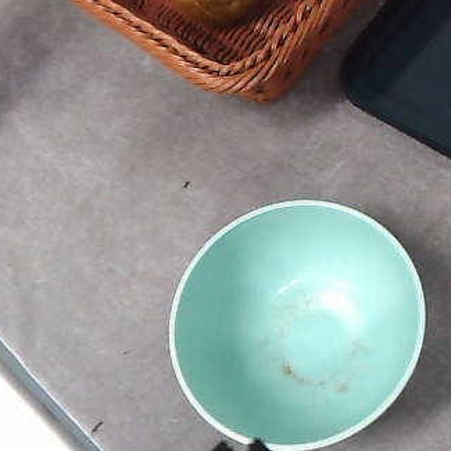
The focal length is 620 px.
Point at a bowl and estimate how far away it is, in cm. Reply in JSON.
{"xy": [299, 314], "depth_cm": 34.6}
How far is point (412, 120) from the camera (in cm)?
35.5
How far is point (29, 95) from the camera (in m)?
0.46
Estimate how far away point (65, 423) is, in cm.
37.5
